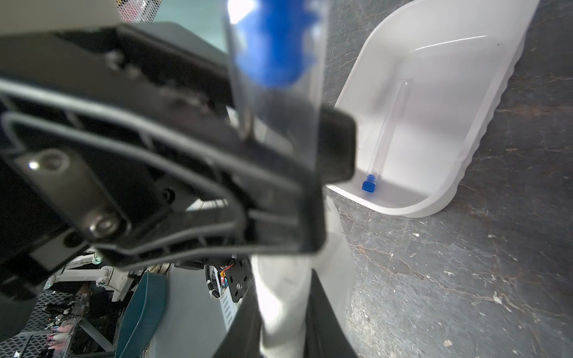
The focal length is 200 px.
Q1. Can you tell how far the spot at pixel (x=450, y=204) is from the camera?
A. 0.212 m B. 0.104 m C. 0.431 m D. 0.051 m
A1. A.

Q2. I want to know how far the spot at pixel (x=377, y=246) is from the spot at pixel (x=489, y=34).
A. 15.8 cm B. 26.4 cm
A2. B.

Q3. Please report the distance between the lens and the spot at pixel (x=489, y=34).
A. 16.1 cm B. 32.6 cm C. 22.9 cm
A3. C.

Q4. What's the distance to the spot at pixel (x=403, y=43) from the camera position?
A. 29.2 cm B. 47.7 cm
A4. A.

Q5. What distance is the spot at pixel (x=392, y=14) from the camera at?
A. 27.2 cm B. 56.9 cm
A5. A.

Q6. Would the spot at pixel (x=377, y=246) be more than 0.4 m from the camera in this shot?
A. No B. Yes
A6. A.

